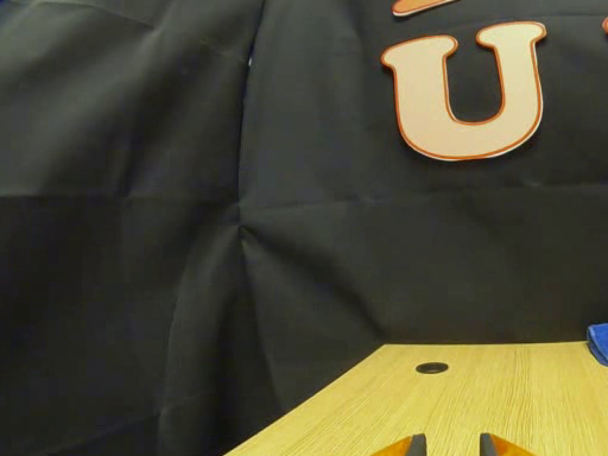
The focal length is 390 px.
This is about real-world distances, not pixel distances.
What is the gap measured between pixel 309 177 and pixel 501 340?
1.757ft

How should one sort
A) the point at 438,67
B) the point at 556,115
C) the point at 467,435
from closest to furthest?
the point at 467,435
the point at 556,115
the point at 438,67

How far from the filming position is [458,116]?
65.1 cm

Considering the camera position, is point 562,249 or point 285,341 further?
point 285,341

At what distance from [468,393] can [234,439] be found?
1.533 feet

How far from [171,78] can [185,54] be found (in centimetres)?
7.6

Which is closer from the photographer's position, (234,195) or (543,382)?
(543,382)

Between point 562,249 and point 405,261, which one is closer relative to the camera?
point 562,249

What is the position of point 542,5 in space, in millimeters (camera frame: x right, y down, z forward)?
(398, -539, 532)

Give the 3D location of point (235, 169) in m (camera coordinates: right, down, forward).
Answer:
(-0.150, -0.139, 0.790)

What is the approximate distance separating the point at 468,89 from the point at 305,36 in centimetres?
42.4

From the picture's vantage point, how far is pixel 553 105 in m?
0.54

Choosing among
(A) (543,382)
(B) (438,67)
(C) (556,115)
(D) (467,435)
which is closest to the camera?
(D) (467,435)

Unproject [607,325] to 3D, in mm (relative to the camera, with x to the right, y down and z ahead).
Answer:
(534, 194, 498)

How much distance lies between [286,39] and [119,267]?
662 millimetres

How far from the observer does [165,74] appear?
0.63m

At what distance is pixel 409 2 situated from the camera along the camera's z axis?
0.70 metres

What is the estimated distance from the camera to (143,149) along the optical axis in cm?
59.9

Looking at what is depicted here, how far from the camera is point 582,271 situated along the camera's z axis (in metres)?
0.53

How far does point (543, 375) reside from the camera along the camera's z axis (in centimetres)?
44.8

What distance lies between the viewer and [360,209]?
2.478 feet

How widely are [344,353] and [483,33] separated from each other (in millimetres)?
804

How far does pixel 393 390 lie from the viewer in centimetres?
50.8
